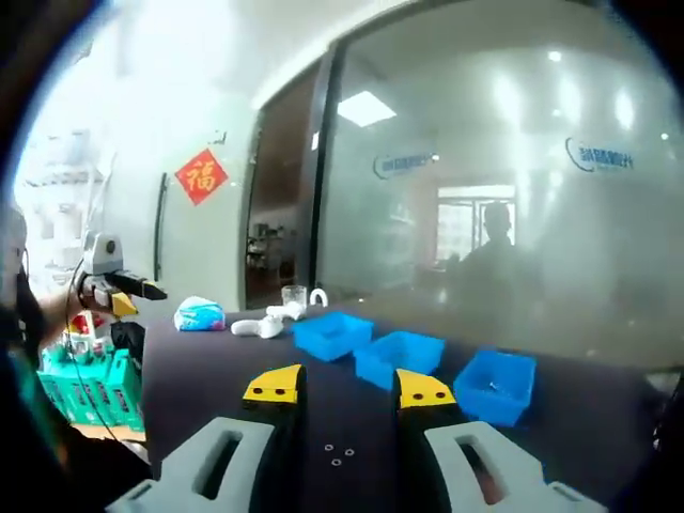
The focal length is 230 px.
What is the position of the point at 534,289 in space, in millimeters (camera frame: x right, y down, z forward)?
(447, 62, 429)

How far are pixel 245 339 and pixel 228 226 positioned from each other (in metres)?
1.347

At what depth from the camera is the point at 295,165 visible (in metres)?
1.264

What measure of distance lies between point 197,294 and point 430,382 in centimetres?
180.8

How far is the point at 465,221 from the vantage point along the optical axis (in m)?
0.557

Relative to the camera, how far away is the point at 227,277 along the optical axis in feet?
5.111

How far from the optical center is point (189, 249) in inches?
52.94

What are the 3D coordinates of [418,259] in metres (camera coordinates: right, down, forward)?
(0.191, -0.014, 0.661)

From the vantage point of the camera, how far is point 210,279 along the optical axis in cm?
146.7

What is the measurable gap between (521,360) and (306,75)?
1.831 m

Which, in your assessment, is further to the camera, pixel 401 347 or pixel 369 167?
pixel 369 167

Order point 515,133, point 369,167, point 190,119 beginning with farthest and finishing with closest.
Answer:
point 190,119
point 369,167
point 515,133

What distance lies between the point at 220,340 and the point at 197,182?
1454 millimetres

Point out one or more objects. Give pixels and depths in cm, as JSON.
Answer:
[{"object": "dark table", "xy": [214, 374], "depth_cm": 30.5}]

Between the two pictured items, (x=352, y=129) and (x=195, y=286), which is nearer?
(x=352, y=129)

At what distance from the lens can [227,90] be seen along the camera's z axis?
1281mm

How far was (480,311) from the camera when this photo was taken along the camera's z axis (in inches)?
20.96

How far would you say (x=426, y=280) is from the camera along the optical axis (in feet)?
2.111
